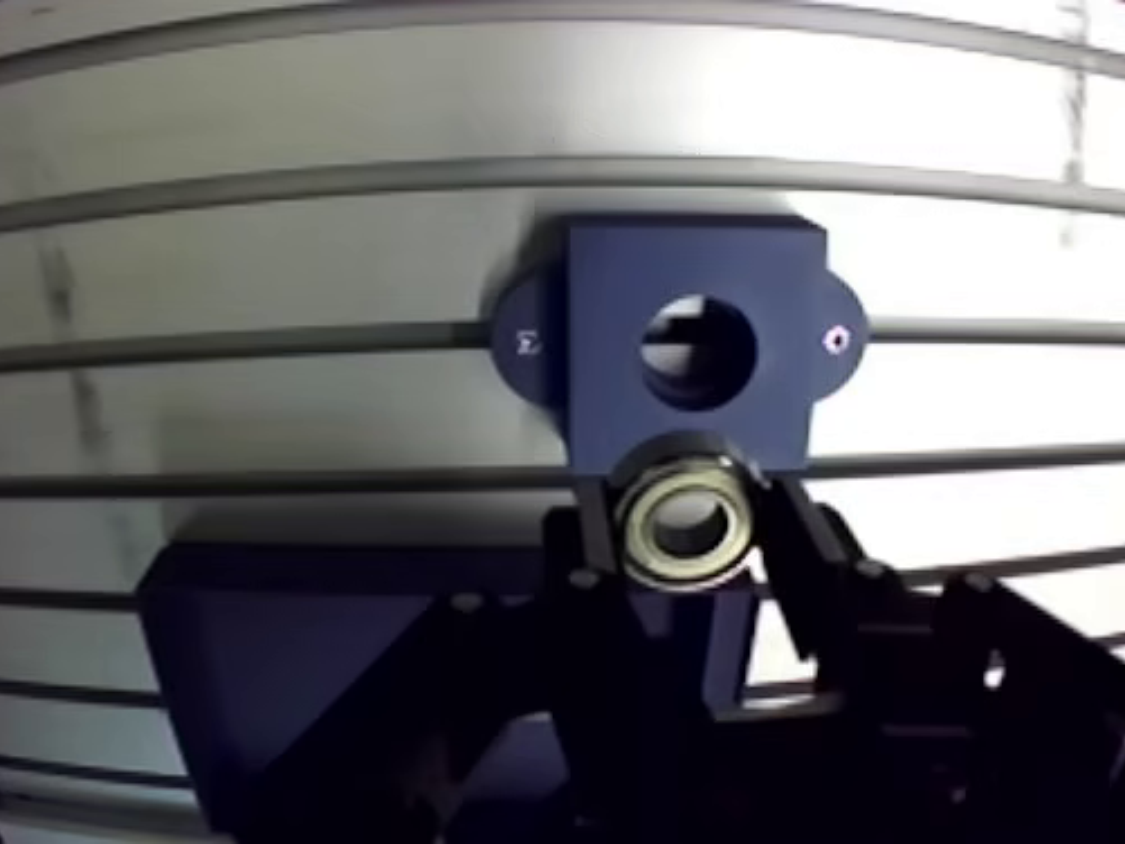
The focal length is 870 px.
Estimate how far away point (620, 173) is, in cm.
25.2
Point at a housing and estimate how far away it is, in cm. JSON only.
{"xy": [605, 292], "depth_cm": 23.8}
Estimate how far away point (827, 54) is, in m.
0.233
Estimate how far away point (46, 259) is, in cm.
24.9
